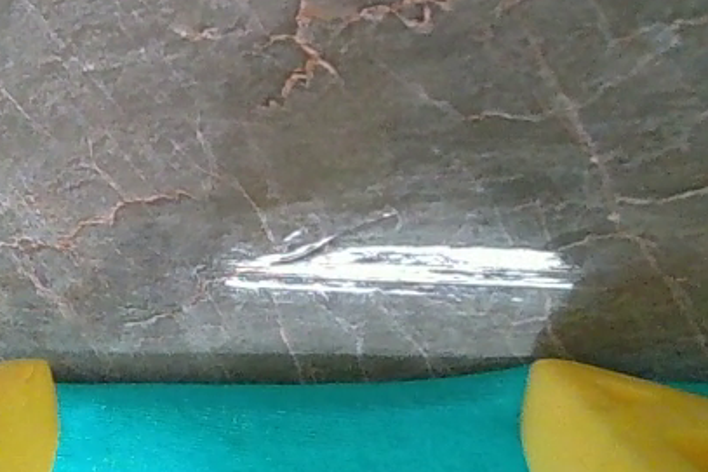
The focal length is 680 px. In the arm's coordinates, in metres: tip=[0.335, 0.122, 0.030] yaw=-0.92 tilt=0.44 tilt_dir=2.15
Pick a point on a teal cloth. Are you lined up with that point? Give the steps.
Teal cloth: pixel (402, 471)
Going straight down, the gripper lands at: (326, 332)
Gap right in the image ~ 0.015 m
Gap up in the image ~ -0.014 m
Image right, in the arm's axes = (cos(yaw), sin(yaw)) = (cos(-0.92), sin(-0.92)) = (0.606, -0.796)
Image up, in the arm's axes = (-sin(yaw), cos(yaw)) = (0.796, 0.606)
Move = gap right * image right + gap up * image up = 0.015 * (0.606, -0.796) + (-0.014) * (0.796, 0.606) = (-0.002, -0.020) m
Target = tip + move = (0.335, 0.122) + (-0.002, -0.020) = (0.333, 0.102) m
Distance to move = sqrt((-0.002)**2 + (-0.020)**2) = 0.02010 m
Lined up (within 0.02 m)? 0.02010 >= 0.02, so no
